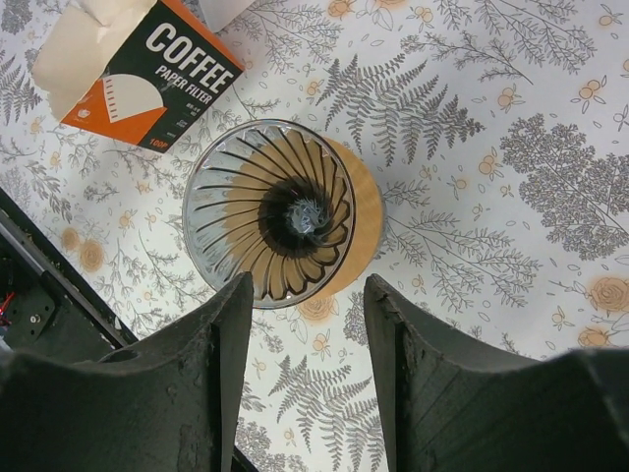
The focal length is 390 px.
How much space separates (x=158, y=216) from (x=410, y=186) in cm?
28.1

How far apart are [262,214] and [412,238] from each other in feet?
0.49

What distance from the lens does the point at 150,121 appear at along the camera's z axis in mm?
383

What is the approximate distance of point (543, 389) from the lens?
0.04 metres

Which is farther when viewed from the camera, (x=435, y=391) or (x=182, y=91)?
(x=182, y=91)

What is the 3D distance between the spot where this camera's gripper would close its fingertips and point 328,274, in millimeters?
62

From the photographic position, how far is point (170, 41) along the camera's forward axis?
0.32m

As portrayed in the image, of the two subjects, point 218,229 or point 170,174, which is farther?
point 170,174

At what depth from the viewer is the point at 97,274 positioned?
468mm

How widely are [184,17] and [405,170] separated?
23.0 cm

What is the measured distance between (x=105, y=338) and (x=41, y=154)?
0.836ft

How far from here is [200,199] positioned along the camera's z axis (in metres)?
0.24

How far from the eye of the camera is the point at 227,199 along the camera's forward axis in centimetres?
26.0

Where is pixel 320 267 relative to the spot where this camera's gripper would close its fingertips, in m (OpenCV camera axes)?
(0.007, 0.001, 0.081)

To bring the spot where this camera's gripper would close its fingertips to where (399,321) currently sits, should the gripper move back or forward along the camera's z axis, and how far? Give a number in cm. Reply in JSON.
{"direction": "back", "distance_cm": 5.4}

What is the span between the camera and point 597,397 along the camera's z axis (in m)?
0.03

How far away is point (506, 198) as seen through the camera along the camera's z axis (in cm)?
33.1

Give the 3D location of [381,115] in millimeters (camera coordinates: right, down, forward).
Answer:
(65, -115, 364)

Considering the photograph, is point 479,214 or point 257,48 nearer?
point 479,214

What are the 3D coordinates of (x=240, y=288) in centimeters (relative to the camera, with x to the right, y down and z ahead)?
(-2.4, 1.7, 12.8)

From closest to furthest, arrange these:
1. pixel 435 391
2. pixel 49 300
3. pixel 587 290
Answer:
pixel 435 391, pixel 587 290, pixel 49 300

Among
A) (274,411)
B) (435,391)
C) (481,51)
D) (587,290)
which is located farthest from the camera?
(274,411)

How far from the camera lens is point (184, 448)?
2.82 inches

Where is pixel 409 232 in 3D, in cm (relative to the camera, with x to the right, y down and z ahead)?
(8.9, -0.4, 35.6)

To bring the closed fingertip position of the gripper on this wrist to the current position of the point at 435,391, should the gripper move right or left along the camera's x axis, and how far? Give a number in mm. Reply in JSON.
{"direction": "right", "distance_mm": 24}

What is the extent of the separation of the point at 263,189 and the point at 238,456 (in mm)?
305

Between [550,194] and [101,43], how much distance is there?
0.40m
